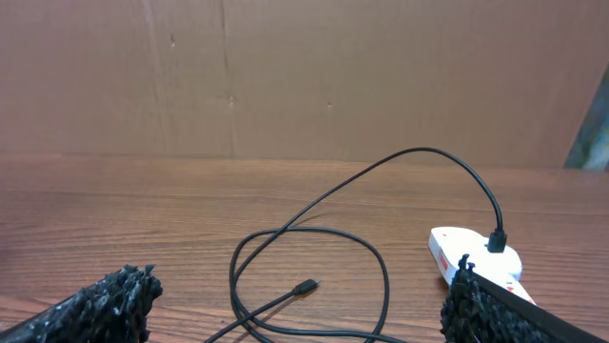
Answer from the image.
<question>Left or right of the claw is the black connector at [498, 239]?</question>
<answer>That's right.</answer>
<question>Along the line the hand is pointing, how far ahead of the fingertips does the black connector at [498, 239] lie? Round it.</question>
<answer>About 7 inches.</answer>
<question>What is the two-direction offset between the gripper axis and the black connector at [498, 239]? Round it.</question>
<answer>Move 7 inches right and 4 inches down.</answer>
